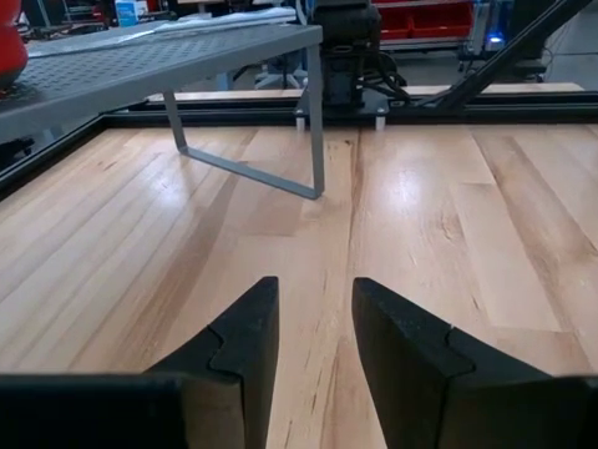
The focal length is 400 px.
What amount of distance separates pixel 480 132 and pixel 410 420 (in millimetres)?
506

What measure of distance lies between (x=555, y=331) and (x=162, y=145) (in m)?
0.480

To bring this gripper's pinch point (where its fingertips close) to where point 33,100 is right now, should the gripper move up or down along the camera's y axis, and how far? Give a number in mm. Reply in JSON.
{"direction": "up", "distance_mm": 79}

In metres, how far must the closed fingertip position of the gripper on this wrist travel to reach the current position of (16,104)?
0.172

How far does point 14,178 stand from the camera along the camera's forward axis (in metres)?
0.459

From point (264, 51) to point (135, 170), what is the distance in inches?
10.65

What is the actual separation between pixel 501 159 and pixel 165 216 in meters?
0.361

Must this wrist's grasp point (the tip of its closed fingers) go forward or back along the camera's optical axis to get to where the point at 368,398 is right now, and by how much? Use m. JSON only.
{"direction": "forward", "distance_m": 0.107}

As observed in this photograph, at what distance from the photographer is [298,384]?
0.225 m

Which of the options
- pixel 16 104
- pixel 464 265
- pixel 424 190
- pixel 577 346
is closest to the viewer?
pixel 16 104

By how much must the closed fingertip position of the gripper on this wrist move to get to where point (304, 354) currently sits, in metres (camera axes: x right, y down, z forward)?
(-0.002, 0.058, 0.133)

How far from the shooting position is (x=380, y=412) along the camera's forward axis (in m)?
0.087

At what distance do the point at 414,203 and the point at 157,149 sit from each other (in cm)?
34.4

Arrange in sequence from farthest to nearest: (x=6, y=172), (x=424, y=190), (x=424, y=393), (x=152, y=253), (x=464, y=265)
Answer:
(x=6, y=172) > (x=424, y=190) > (x=152, y=253) > (x=464, y=265) > (x=424, y=393)

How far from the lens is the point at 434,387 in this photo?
0.063 m

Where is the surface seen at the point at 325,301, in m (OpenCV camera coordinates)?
(0.018, 0.053, 0.280)

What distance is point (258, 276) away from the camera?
305 mm

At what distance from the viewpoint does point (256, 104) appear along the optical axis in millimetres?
609

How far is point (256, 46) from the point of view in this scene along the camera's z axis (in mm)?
274

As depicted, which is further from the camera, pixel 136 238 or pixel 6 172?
pixel 6 172

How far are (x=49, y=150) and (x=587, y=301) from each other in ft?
1.926

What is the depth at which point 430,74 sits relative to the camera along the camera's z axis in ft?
11.242

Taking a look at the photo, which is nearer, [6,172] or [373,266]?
[373,266]

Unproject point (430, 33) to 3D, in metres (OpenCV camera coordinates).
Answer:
(1.158, -1.690, 3.617)

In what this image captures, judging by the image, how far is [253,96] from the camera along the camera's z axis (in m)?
0.668

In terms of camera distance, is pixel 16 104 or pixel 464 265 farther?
pixel 464 265

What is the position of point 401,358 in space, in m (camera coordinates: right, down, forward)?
(0.019, 0.025, 0.075)
